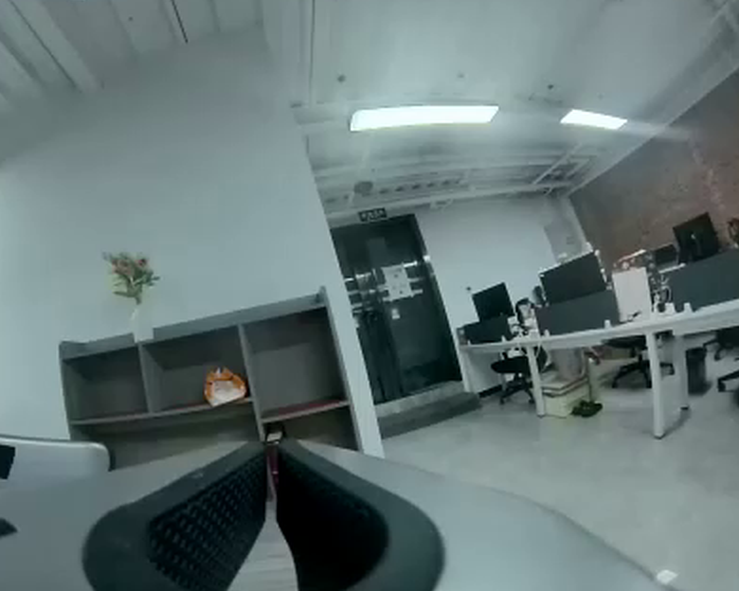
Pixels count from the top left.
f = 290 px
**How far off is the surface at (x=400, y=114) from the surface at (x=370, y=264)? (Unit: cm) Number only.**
235.8

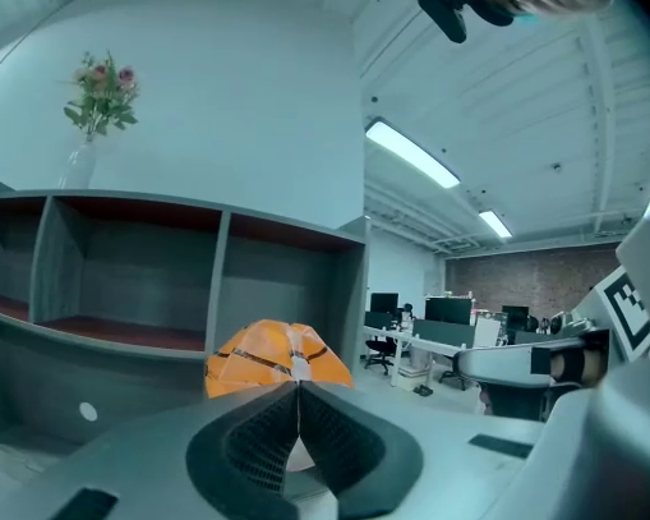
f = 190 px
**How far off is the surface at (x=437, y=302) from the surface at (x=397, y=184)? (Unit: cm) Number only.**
187.3

